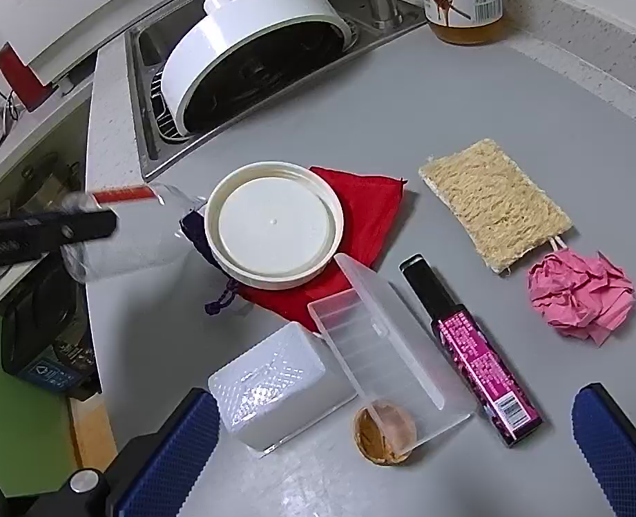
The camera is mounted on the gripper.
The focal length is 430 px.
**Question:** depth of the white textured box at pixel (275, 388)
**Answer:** Around 22.2 centimeters.

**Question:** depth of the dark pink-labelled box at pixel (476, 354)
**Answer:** Around 20.9 centimeters.

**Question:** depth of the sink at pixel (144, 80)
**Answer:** Around 64.8 centimeters.

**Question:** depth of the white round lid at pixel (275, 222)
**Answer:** Around 30.5 centimeters.

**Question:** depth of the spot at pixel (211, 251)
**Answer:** Around 28.6 centimeters.

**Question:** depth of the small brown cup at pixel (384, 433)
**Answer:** Around 20.6 centimeters.

